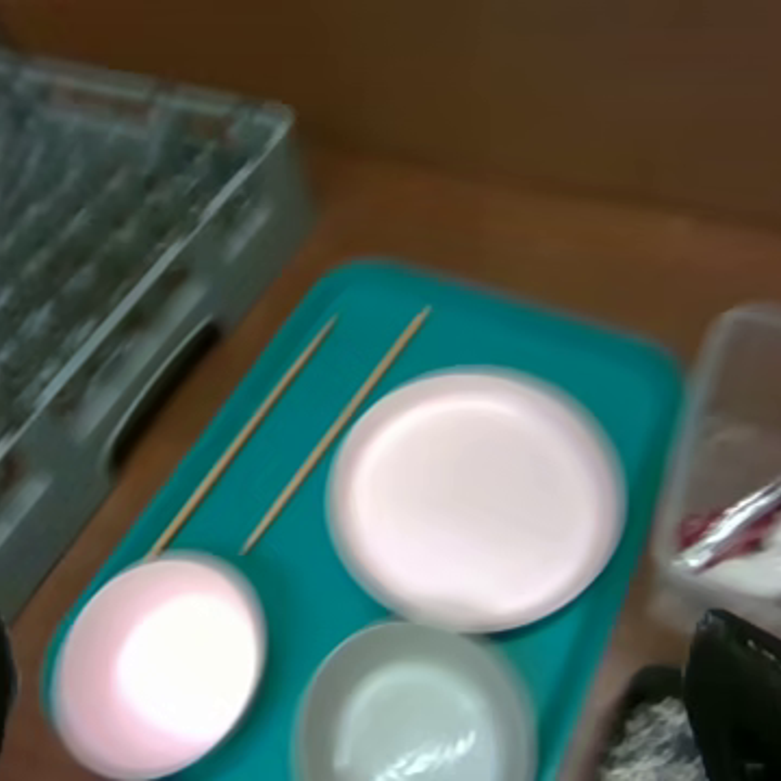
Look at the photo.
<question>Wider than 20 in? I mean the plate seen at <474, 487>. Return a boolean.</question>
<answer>False</answer>
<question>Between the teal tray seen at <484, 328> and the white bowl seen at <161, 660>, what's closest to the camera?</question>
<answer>white bowl</answer>
